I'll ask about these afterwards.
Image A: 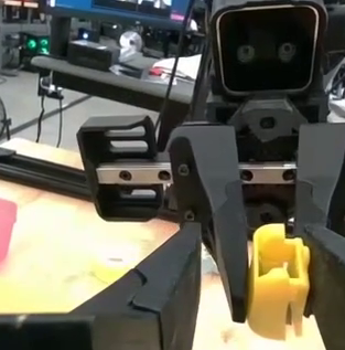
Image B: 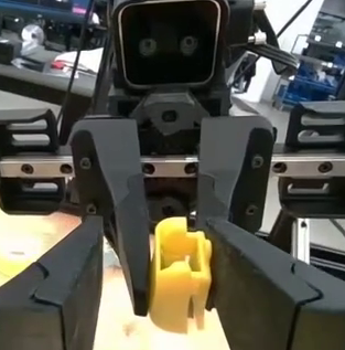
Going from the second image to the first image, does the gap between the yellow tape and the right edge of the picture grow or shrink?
Shrink.
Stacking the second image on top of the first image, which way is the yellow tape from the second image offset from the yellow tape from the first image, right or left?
Left.
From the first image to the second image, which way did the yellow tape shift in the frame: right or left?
Left.
